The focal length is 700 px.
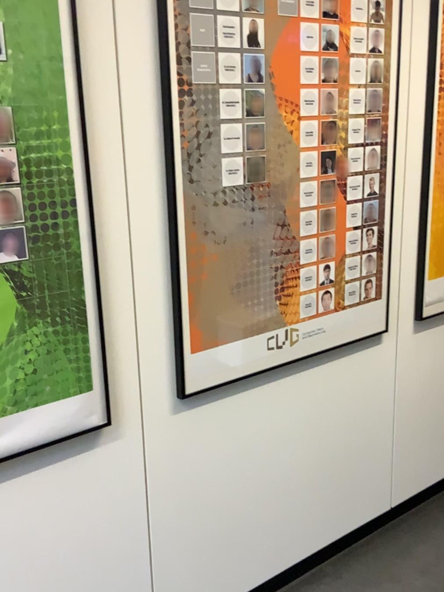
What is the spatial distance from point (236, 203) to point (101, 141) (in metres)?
0.44

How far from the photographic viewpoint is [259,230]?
2.02 m

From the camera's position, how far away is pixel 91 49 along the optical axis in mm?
1632

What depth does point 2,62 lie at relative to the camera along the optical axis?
148 centimetres

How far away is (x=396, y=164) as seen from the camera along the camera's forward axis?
7.88 feet

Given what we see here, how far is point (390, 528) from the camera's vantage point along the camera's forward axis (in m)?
2.73

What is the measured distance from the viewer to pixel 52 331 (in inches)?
65.7

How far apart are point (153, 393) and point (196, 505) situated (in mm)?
425

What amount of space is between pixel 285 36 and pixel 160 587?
164 cm

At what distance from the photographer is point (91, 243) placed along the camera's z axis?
1.73 metres

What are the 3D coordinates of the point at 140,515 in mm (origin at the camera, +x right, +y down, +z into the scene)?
(-229, 621, 1970)

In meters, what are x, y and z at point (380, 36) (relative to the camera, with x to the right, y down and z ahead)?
(0.50, -0.82, 2.21)

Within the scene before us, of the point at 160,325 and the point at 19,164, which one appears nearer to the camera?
the point at 19,164

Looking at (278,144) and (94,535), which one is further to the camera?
(278,144)

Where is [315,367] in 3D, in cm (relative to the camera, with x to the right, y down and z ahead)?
(31, 24, 231)

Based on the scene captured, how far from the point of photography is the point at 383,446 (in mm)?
2672

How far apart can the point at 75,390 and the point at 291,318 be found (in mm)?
747

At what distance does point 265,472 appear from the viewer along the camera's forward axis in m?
2.27

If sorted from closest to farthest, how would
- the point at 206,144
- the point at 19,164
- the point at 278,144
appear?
the point at 19,164 → the point at 206,144 → the point at 278,144

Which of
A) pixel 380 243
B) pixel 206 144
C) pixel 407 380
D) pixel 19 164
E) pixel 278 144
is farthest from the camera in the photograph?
pixel 407 380

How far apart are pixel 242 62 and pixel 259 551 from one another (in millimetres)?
1548

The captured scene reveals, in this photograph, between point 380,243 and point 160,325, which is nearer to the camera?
point 160,325

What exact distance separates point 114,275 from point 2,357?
0.34 m
